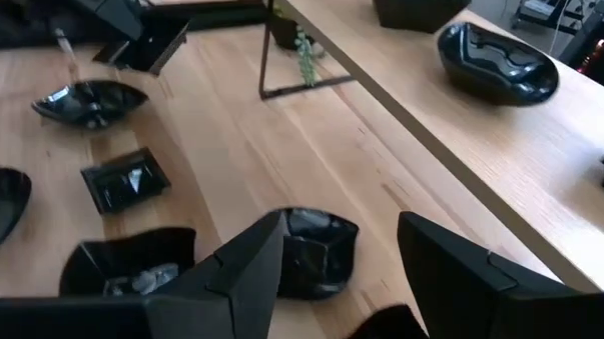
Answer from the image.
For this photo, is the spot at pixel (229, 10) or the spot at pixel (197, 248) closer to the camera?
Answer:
spot at pixel (197, 248)
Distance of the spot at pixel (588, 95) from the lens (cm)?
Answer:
25.0
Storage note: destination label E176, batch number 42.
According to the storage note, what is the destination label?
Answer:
The destination label is E176.
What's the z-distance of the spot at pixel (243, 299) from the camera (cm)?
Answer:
6.6
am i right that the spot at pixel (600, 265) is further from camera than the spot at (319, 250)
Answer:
no
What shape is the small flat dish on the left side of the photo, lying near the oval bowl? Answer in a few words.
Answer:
Square with a recessed centre
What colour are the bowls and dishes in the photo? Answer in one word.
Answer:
Black
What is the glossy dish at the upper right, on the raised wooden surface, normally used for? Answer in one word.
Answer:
Serving
